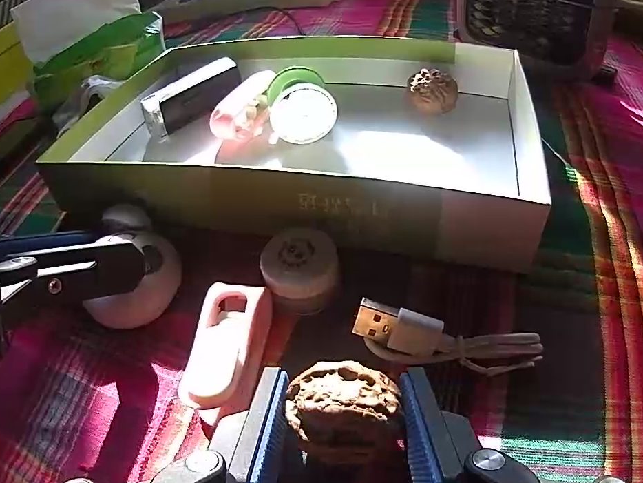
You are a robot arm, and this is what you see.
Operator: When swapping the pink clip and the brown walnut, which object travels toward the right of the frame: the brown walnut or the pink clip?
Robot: the pink clip
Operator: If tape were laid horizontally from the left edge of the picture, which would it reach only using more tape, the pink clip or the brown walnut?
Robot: the brown walnut
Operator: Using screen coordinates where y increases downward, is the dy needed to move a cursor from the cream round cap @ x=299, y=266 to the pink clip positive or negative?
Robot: positive
